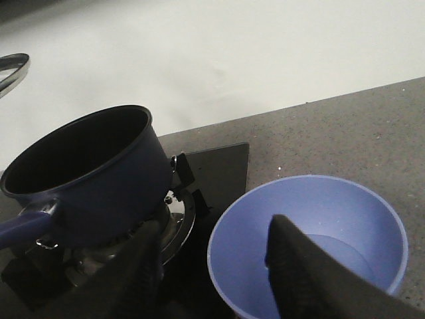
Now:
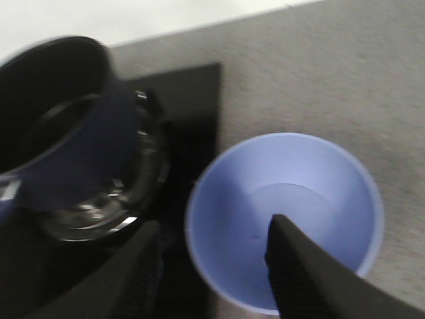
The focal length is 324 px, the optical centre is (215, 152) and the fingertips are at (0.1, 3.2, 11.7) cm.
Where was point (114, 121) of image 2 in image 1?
[149, 164]
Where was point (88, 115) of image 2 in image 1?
[129, 148]
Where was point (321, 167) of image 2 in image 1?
[343, 209]
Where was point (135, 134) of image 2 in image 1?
[166, 192]
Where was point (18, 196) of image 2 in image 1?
[56, 216]
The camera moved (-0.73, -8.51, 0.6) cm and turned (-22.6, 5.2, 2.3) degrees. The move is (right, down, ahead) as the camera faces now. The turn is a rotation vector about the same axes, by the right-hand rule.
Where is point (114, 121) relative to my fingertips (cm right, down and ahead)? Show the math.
Match in image 1: (149, 164)
Lens distortion: small
Without the rotation = (149, 164) rotated by (22.6, -5.2, -2.3) degrees = (110, 33)
Disparity in y = 33 − 121 = -88 px
Pixels from centre = 33 − 152 = -119 px
Depth = (focal length × move down − pixels from centre × move ahead) / disparity = (324 × (-8.51) − (-119) × 0.6) / (-88) = (-2757.24 − (-71.4)) / (-88) = -2685.84 / (-88) = 30.5 cm
Right of the camera = (x − centre x) × depth / focal length = (114 − 215) × 30.5 / 324 = -9.5 cm
Down from the camera = (y − centre y) × depth / focal length = (121 − 152) × 30.5 / 324 = -2.9 cm
Offset = (right, down, depth) − fingertips = (-9.5, -2.9, 30.5) − (0.1, 3.2, 11.7) = (-9.6, -6.1, 18.8) cm
If I closed now, would that point be between the fingertips? no
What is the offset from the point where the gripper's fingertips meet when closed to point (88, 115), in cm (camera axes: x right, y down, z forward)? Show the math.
Match in image 1: (129, 148)
Lens distortion: small
Without the rotation = (129, 148) rotated by (22.6, -5.2, -2.3) degrees = (84, 15)
Disparity in y = 15 − 115 = -100 px
Pixels from centre = 15 − 152 = -137 px
Depth = (focal length × move down − pixels from centre × move ahead) / disparity = (324 × (-8.51) − (-137) × 0.6) / (-100) = (-2757.24 − (-82.2)) / (-100) = -2675.04 / (-100) = 26.8 cm
Right of the camera = (x − centre x) × depth / focal length = (88 − 215) × 26.8 / 324 = -10.5 cm
Down from the camera = (y − centre y) × depth / focal length = (115 − 152) × 26.8 / 324 = -3.1 cm
Offset = (right, down, depth) − fingertips = (-10.5, -3.1, 26.8) − (0.1, 3.2, 11.7) = (-10.6, -6.3, 15.1) cm
If I closed now, would that point be between the fingertips? no
